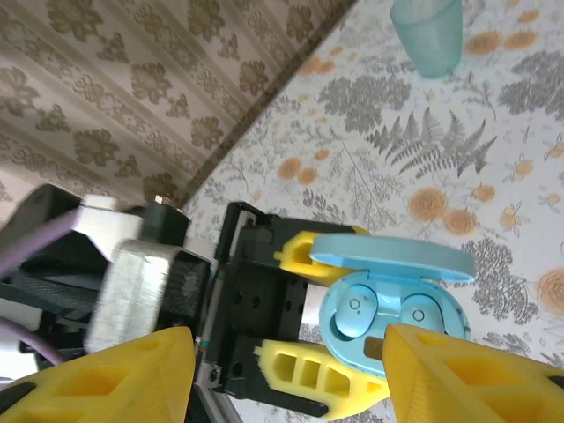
Prompt: Tell me how far into the scene the surface at [441, 265] sits, measured from the camera.
Response: 10.6 centimetres

Prompt: Of the surface at [551, 211] and the surface at [13, 73], which is a longer way from the camera?
Response: the surface at [13, 73]

Prompt: In this picture, how far from the camera is the surface at [232, 17]?
Response: 59.7 centimetres

Prompt: Say whether the surface at [263, 198] is located less than 20 centimetres from the camera that shot this. True or false?
Response: false

Prompt: Determine whether the surface at [475, 214] is located at a distance greater than 90 centimetres from the camera. True or false?
Response: false

Prompt: Say the depth of the surface at [410, 409].
Response: 7.6 centimetres

Prompt: distance from the surface at [263, 198] to the surface at [232, 17]?
Response: 33.3 centimetres

